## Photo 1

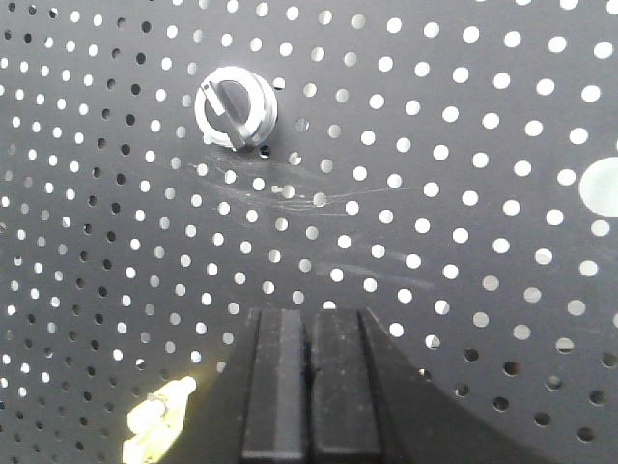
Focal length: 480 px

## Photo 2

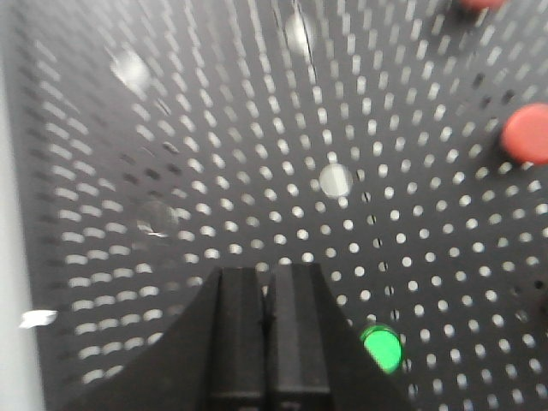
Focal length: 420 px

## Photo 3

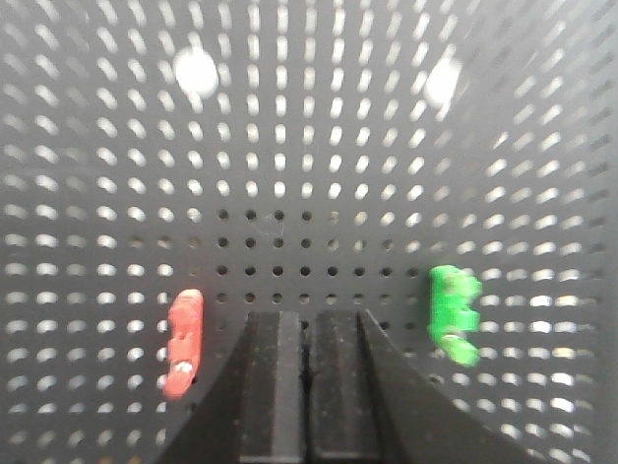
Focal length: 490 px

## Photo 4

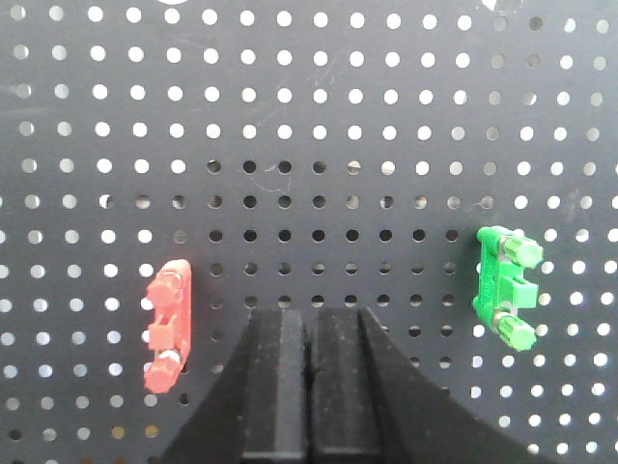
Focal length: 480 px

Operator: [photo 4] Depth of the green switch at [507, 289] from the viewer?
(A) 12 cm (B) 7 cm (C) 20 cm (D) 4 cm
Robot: C
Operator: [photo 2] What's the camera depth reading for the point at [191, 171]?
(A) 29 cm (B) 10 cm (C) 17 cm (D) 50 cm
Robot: A
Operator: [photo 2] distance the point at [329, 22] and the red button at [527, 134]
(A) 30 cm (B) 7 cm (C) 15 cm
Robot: C
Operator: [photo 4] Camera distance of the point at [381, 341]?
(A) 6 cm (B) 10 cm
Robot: B
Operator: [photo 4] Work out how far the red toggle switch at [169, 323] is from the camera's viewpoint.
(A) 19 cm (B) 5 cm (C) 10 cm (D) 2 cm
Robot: A
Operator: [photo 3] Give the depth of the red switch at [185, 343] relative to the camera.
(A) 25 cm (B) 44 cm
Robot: A
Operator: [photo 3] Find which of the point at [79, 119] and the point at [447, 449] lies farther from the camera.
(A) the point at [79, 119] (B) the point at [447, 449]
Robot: A
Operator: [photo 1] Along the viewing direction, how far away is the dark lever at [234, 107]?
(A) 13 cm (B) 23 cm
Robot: B
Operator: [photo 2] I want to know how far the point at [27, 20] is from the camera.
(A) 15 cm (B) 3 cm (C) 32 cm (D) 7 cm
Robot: C
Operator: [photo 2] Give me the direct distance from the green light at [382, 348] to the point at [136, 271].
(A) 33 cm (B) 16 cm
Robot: B
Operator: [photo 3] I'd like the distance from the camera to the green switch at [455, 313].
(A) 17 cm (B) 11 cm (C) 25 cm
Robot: C
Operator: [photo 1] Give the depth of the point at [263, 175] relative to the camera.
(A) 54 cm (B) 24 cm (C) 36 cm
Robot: B
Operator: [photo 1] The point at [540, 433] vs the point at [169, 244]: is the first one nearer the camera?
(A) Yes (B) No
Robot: A
